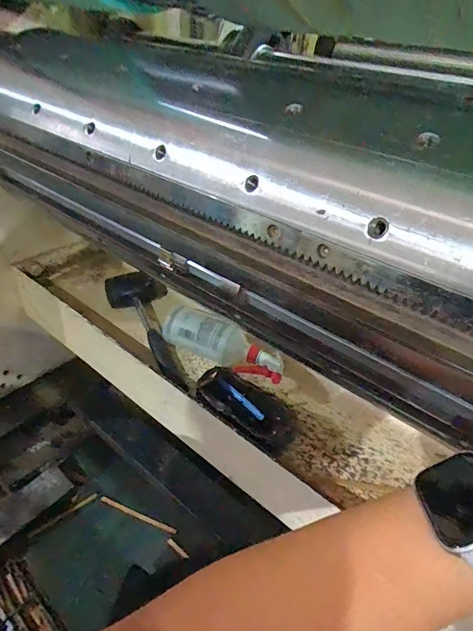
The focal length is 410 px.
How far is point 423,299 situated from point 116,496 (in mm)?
860

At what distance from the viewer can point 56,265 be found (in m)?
0.851

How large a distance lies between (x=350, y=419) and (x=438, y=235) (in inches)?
17.44

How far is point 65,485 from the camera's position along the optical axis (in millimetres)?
890

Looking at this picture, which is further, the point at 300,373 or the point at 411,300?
the point at 300,373

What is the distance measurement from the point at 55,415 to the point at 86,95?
0.701 metres

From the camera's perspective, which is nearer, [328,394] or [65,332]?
[328,394]

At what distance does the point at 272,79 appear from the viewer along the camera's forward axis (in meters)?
0.647

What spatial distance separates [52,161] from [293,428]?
65.0 centimetres

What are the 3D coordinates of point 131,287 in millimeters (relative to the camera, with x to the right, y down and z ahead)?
(-197, -52, 769)

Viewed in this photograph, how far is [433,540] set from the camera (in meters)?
0.183

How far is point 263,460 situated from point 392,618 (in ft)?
1.474

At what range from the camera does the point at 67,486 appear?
0.891 meters

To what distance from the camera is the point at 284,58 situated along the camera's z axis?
25.85 inches

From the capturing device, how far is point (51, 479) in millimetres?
886

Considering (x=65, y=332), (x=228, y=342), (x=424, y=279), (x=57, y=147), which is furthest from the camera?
(x=65, y=332)

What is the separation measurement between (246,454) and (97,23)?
861 millimetres

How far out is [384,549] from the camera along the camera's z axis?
195mm

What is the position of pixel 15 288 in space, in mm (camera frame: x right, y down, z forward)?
(-431, -53, 795)

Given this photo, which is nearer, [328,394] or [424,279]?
[424,279]

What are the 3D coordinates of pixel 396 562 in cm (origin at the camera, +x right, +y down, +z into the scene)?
(7.3, 11.3, 18.7)

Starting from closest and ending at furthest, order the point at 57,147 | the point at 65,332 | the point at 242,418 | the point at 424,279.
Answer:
the point at 424,279 < the point at 242,418 < the point at 57,147 < the point at 65,332

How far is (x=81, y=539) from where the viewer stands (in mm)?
854
